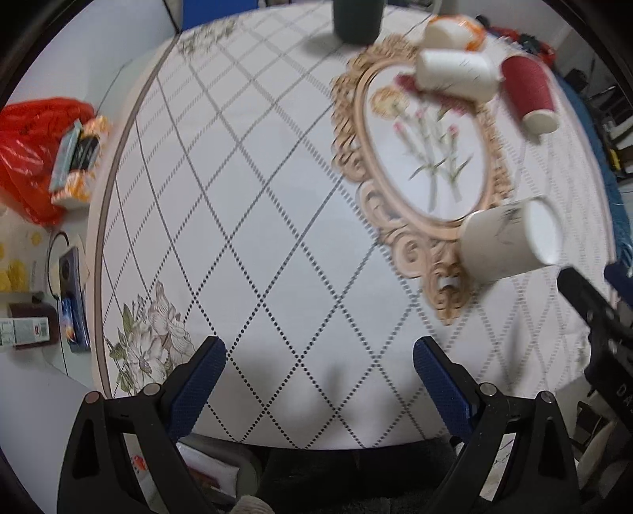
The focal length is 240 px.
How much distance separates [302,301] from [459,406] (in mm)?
164

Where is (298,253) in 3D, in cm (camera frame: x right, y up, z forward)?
(-1.8, 1.3, 21.8)

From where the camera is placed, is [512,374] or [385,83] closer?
[512,374]

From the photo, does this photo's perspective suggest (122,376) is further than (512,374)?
Yes

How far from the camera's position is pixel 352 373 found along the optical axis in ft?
0.676

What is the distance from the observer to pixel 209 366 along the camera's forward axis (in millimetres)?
93

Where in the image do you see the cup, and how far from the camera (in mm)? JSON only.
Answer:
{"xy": [510, 241], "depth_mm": 142}

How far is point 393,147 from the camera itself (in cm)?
22.1

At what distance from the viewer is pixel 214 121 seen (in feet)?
0.771

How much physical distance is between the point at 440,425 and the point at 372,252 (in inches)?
7.90

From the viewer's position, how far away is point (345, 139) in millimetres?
224

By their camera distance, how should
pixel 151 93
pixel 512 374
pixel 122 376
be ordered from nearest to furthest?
pixel 512 374, pixel 122 376, pixel 151 93

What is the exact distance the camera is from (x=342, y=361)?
0.681 ft

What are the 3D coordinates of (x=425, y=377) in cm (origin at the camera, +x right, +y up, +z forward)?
(5.0, -5.1, 9.7)

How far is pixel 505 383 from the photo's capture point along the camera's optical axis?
19.4cm

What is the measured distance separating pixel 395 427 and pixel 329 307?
14.4cm

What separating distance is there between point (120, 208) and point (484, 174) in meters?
0.454

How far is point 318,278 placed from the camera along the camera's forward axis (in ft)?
0.706
